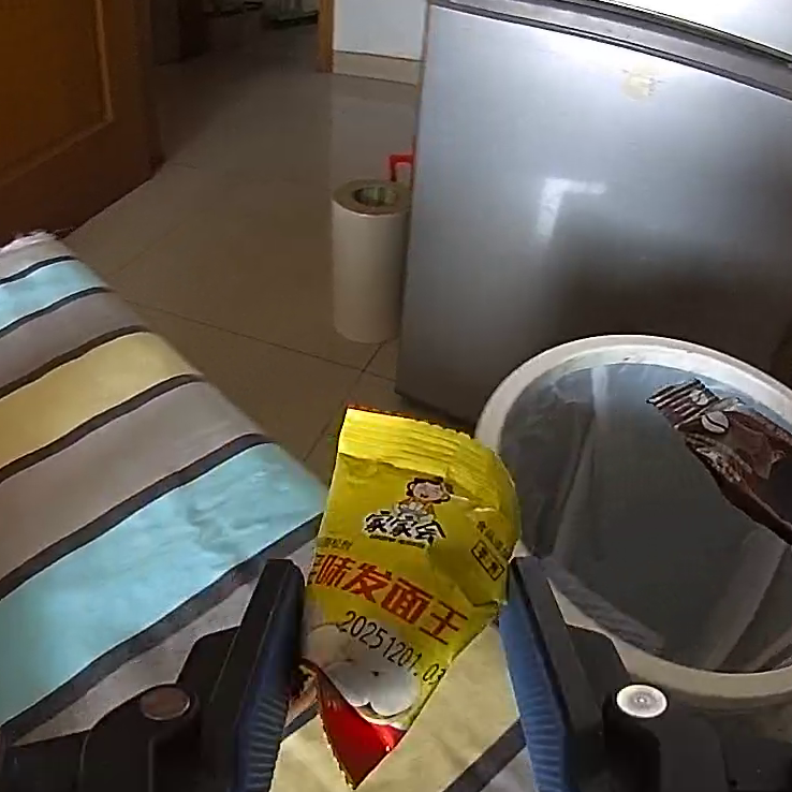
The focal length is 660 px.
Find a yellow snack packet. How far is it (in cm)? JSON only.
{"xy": [422, 514], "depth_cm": 11.2}
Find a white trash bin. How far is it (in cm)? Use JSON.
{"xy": [714, 611], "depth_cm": 41.9}
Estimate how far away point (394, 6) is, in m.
2.141
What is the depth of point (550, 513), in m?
0.454
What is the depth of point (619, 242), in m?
0.686
